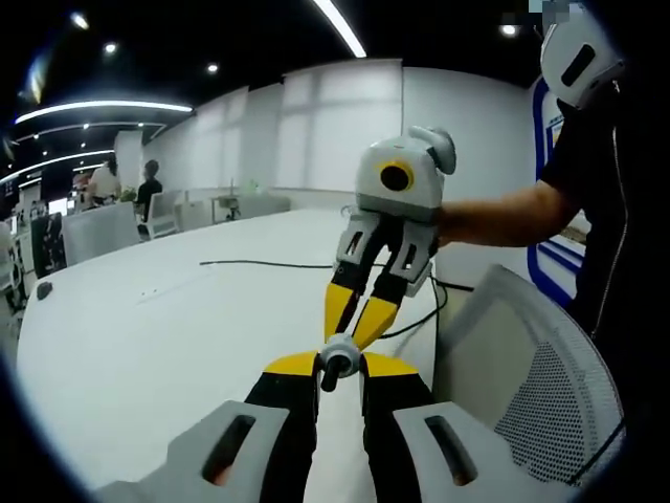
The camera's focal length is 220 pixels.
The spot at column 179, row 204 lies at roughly 2.7 metres from the camera.
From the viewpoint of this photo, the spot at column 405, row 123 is 2.1 metres away.
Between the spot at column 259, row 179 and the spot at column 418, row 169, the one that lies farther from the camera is the spot at column 259, row 179.
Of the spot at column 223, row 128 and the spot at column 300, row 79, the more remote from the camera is the spot at column 223, row 128.
